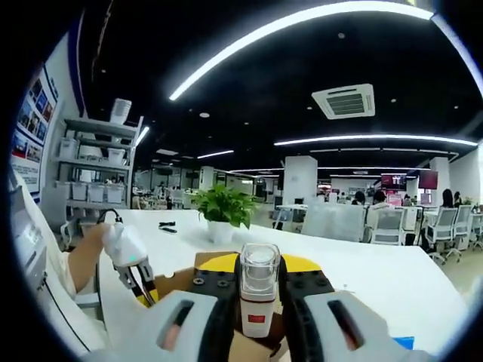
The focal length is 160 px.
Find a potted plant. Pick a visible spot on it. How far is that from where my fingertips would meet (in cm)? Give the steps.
Where the fingertips would meet: pixel (267, 248), depth ~ 12.8 cm
Potted plant: pixel (227, 207), depth ~ 80.3 cm
Forward = object depth - fingertip depth = 80.3 - 12.8 = 67.5 cm
Right of the fingertips ~ -15.1 cm
Down from the fingertips ~ 6.9 cm
Distance = sqrt(forward**2 + right**2 + down**2) = sqrt(67.5**2 + (-15.1)**2 + 6.9**2) = 69.5 cm
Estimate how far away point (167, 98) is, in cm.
248.9
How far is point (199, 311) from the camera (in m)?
0.044
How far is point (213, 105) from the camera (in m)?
2.826
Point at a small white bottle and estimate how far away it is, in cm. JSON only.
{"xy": [255, 271], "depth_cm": 9.5}
